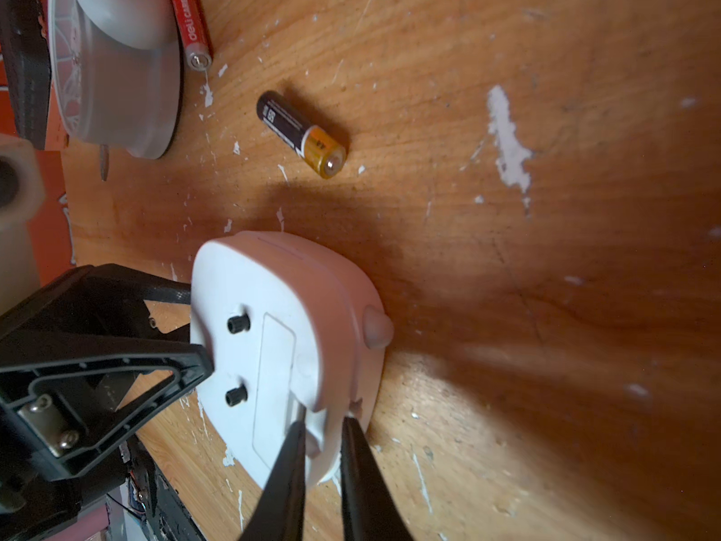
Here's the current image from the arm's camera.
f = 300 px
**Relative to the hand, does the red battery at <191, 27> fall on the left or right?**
Left

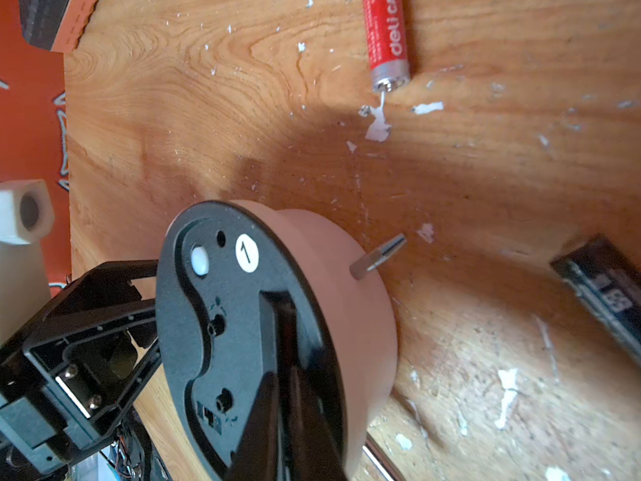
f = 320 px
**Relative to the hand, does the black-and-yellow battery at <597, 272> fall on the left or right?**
Right

